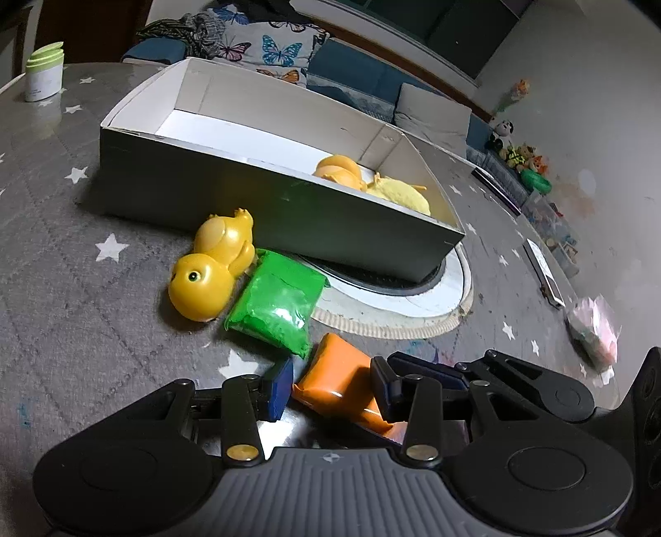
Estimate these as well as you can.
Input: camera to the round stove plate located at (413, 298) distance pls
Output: Estimated at 27.5 cm.
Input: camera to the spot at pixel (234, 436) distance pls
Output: Estimated at 6.6 cm.
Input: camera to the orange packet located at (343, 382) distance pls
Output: Estimated at 15.5 cm.
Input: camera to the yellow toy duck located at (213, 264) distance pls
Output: Estimated at 15.4 cm.
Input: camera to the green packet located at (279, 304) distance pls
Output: Estimated at 17.0 cm.
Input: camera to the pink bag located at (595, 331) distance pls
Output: Estimated at 36.2 cm.
